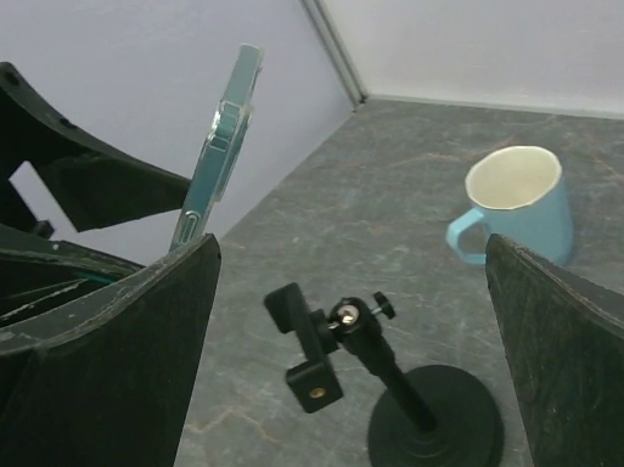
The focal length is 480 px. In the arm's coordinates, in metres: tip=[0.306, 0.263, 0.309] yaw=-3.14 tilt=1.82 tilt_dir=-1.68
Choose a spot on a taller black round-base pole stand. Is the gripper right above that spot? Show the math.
Taller black round-base pole stand: at (436, 421)
Where the gripper would land: below the picture
Gap right in the picture ≈ -0.047 m
Gap up in the picture ≈ 0.091 m
Picture right, in the arm's axes = (cos(yaw), sin(yaw)) = (cos(-3.14), sin(-3.14)) = (-1.000, -0.002)
Picture up, in the arm's axes = (-sin(yaw), cos(yaw)) = (0.002, -1.000)
Move = gap right × picture right + gap up × picture up = -0.047 × (-1.000, -0.002) + 0.091 × (0.002, -1.000) = (0.047, -0.091) m
New position = tip + move = (0.306, 0.263) + (0.047, -0.091) = (0.353, 0.172) m
Length of the move = √(0.047² + (-0.091)²) = 0.102 m
Lined up (within 0.02 m)? 0.102 ≥ 0.02, so no
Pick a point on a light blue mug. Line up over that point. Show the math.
Light blue mug: at (516, 190)
Where the gripper would land: below the picture
Gap right in the picture ≈ 0.077 m
Gap up in the picture ≈ 0.259 m
Picture right, in the arm's axes = (cos(yaw), sin(yaw)) = (cos(-3.14), sin(-3.14)) = (-1.000, -0.002)
Picture up, in the arm's axes = (-sin(yaw), cos(yaw)) = (0.002, -1.000)
Move = gap right × picture right + gap up × picture up = 0.077 × (-1.000, -0.002) + 0.259 × (0.002, -1.000) = (-0.076, -0.259) m
New position = tip + move = (0.306, 0.263) + (-0.076, -0.259) = (0.230, 0.004) m
Length of the move = √((-0.076)² + (-0.259)²) = 0.270 m
Lined up before the move (within 0.02 m)? 0.270 ≥ 0.02, so no
